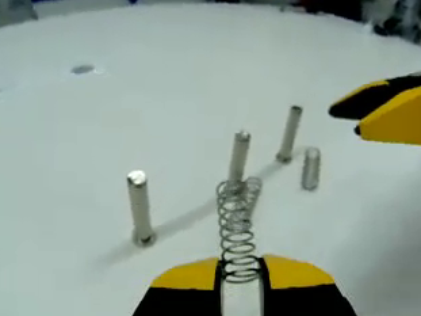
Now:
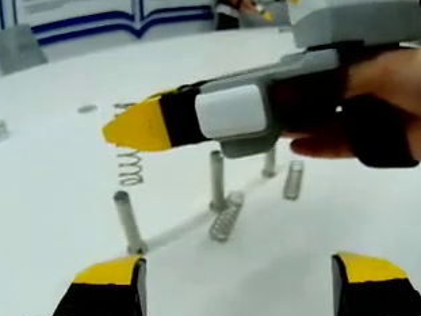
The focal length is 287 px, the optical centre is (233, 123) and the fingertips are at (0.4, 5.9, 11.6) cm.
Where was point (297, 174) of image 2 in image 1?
[313, 162]
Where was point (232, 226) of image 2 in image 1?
[250, 215]
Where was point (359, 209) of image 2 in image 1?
[376, 206]
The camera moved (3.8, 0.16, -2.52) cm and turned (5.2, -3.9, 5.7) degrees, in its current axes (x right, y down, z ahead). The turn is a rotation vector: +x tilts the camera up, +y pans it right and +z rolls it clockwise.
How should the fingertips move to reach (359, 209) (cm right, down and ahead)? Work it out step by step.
Match in image 1: (376, 206)
Lens distortion: too large to triangulate
Depth by eye ≈ 25.1 cm
Right of the camera ≈ 12.3 cm
Down from the camera ≈ 8.3 cm
Offset = (right, down, depth) - fingertips = (12.3, 8.3, 25.1) - (0.4, 5.9, 11.6) = (11.9, 2.4, 13.5) cm
Would closing now pinch that exact spot? no
